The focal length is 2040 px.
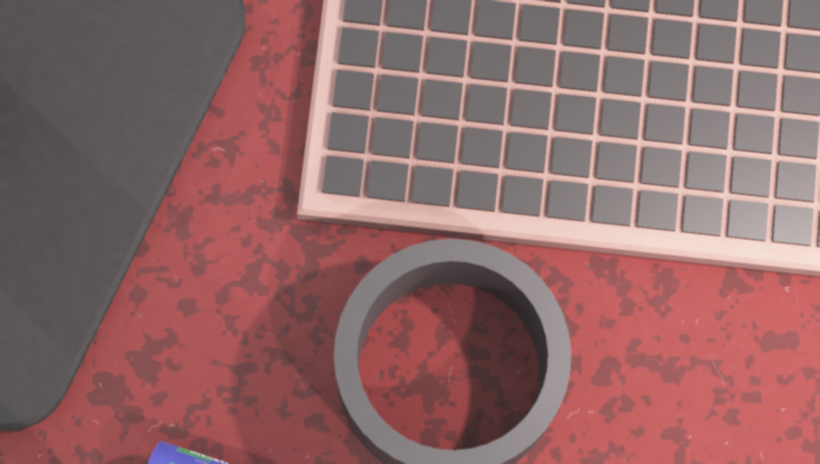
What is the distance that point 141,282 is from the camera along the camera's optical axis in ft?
2.834

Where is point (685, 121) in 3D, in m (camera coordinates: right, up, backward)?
(0.117, 0.047, -0.868)

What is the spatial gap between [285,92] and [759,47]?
204 mm

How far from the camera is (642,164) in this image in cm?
86.2

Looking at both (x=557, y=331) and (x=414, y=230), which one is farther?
(x=414, y=230)

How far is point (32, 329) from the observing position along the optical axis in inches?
33.42

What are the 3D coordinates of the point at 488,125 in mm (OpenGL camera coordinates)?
(33, 45, -866)

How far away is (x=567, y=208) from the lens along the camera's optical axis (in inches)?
33.70

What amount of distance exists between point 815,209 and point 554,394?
14.6 centimetres

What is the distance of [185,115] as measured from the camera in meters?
0.870

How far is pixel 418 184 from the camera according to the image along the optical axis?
0.857 m

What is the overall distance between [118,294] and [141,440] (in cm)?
6.3

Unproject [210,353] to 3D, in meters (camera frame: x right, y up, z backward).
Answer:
(-0.084, -0.051, -0.858)

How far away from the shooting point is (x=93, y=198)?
861 mm

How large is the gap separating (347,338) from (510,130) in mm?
122

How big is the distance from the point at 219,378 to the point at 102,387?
49mm

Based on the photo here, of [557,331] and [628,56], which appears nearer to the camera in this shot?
[557,331]

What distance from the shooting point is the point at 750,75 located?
2.853ft

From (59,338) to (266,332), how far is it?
86 mm

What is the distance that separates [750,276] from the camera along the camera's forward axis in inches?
34.17
